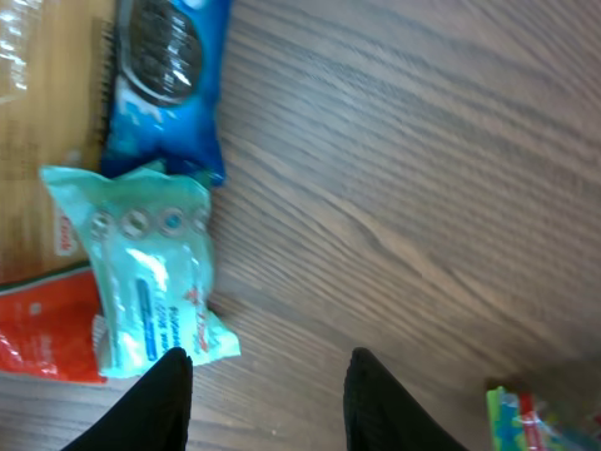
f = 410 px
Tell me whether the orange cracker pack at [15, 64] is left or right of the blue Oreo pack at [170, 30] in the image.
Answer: left
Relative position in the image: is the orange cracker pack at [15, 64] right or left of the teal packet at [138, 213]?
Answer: left
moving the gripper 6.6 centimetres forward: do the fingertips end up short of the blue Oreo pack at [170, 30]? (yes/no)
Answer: Yes
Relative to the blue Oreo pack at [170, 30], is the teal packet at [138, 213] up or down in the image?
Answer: down
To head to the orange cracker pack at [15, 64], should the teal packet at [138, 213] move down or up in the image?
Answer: up
